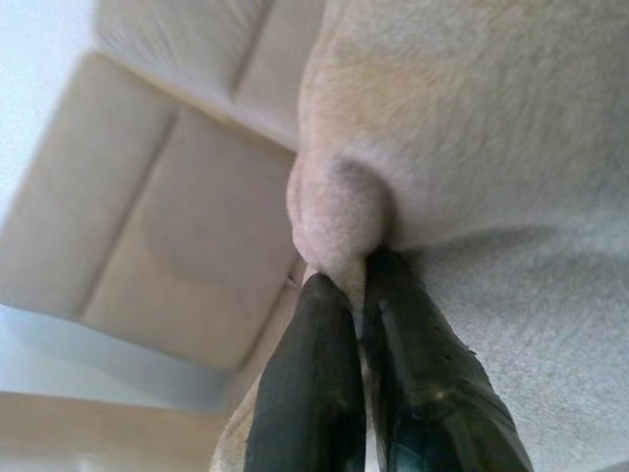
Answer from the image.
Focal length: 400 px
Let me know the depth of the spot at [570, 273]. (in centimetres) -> 7.9 centimetres.
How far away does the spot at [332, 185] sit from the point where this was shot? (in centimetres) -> 7.0 centimetres.
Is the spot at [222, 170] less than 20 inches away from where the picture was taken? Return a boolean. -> False
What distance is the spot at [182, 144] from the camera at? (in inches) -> 33.3 inches.
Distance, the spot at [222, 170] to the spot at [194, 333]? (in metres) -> 0.388 metres.
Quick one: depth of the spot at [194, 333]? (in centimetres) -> 94.0 centimetres.
